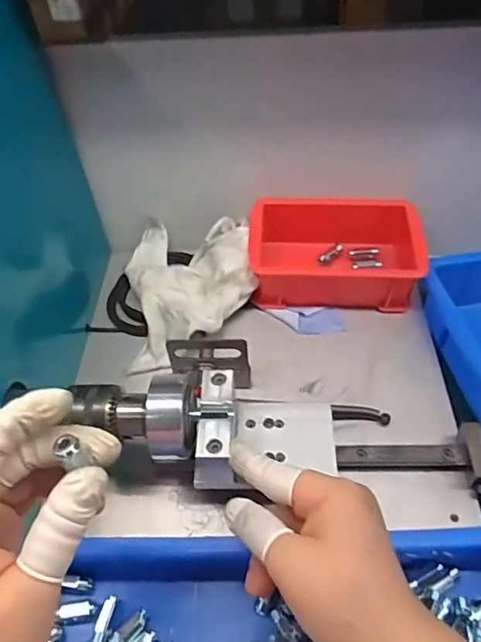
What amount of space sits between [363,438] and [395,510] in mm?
55

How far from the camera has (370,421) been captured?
385 millimetres

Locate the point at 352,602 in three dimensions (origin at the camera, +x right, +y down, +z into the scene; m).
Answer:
(0.049, 0.124, 0.222)

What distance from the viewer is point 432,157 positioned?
70.6 centimetres

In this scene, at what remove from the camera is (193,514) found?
0.35 m

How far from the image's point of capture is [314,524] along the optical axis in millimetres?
249

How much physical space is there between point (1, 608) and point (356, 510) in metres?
0.16

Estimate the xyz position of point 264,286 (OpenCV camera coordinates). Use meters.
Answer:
(0.021, -0.031, 0.455)

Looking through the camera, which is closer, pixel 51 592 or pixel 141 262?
pixel 51 592

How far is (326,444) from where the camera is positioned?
340 mm

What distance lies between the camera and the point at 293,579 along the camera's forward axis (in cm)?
23.3

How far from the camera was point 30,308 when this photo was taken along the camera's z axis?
1.525 ft

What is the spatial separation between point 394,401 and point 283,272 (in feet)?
0.45

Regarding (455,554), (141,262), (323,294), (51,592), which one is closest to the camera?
(51,592)

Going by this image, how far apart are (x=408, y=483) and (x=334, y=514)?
0.424 ft

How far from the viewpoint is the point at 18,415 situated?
8.10 inches

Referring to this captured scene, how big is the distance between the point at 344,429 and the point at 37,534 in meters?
0.24

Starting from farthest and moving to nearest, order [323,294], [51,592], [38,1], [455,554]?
[38,1] → [323,294] → [455,554] → [51,592]

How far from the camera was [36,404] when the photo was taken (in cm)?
21.0

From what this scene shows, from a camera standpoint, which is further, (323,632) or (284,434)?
(284,434)

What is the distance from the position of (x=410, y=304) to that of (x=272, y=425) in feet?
0.64

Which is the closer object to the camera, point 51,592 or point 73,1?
point 51,592

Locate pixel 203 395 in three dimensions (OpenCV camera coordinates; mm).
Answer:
(-24, 48, 326)
